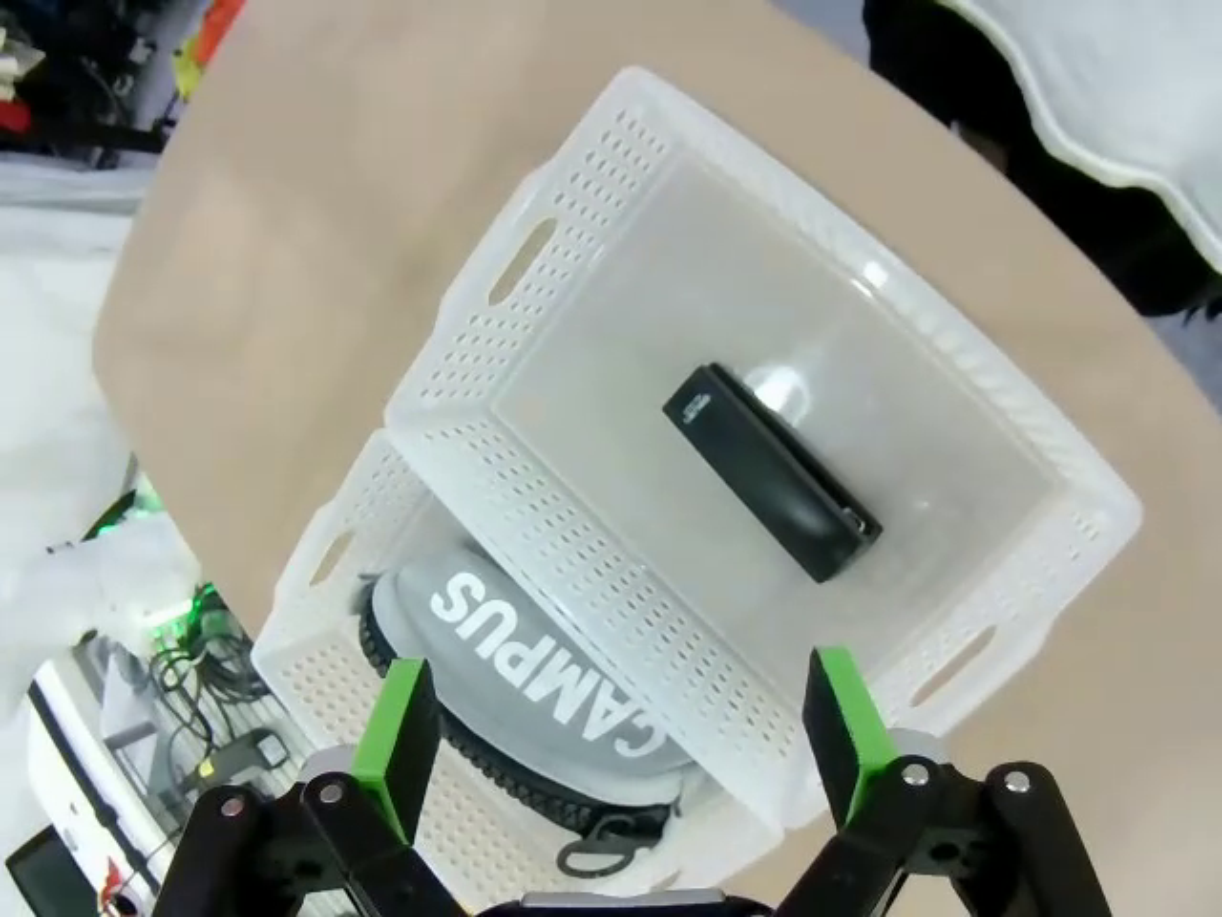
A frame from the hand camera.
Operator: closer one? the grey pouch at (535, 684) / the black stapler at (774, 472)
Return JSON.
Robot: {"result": "black stapler"}
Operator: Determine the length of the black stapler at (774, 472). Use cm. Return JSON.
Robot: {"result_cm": 10.9}
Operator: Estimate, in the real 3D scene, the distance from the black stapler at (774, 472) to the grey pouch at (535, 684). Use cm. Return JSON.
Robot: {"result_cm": 17.2}
